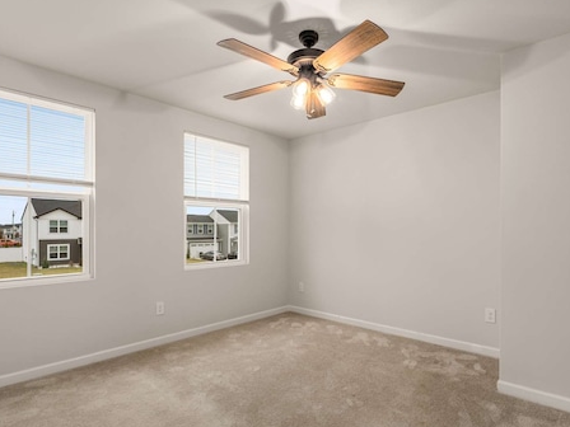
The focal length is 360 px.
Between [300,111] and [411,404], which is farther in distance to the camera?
[300,111]

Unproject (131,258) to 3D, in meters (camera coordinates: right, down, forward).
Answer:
(-1.50, 0.45, 3.60)

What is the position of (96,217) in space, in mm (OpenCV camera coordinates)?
(-1707, 52, 3370)

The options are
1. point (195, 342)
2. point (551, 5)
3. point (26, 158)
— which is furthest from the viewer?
point (195, 342)

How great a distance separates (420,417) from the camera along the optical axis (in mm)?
2235

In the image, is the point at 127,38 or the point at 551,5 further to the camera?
the point at 127,38

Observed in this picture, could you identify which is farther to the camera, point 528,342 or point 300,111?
point 300,111

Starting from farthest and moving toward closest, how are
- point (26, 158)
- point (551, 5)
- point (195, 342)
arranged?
point (195, 342) → point (26, 158) → point (551, 5)

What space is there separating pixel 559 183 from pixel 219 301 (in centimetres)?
352

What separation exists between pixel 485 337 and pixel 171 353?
120 inches

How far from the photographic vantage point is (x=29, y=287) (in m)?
2.98

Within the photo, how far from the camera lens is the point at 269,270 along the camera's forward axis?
4.95 meters

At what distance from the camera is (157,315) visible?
12.3 feet

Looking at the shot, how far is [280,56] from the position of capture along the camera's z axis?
9.25 feet

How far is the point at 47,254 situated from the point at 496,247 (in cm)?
406

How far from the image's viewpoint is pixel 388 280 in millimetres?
4125

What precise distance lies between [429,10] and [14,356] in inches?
151

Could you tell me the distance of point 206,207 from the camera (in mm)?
4385

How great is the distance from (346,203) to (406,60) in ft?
6.83

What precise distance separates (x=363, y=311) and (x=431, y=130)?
2.24 meters

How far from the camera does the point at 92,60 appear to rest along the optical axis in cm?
298

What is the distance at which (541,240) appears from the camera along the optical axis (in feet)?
8.02

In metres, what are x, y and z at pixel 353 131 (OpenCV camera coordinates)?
(0.86, -1.01, 4.54)
